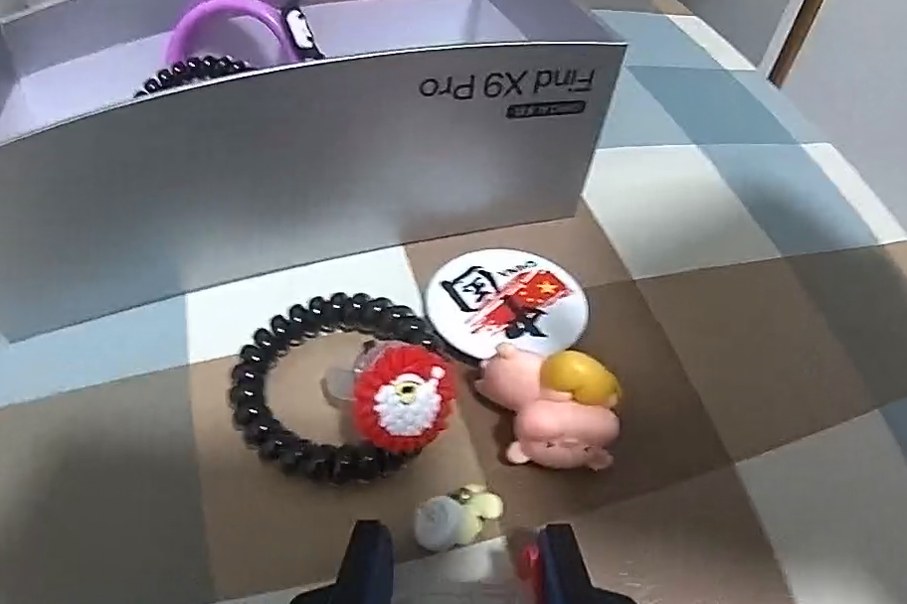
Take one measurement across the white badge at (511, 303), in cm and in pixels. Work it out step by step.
True span ≈ 4.3 cm
Opposite edges: (427, 315), (584, 293)
Span in the image = √((584 − 427)² + (315 − 293)²) = 159 px
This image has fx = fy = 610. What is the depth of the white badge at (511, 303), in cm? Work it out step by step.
Distance from the camera = focal length × true span / span in the image = 610 × 4.3 / 159 = 16.5 cm
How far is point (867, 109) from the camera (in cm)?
42.5
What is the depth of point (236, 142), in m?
0.122
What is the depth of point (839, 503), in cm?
14.1
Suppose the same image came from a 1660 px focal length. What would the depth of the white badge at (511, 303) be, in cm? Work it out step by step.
Distance from the camera = focal length × true span / span in the image = 1660 × 4.3 / 159 = 44.9 cm
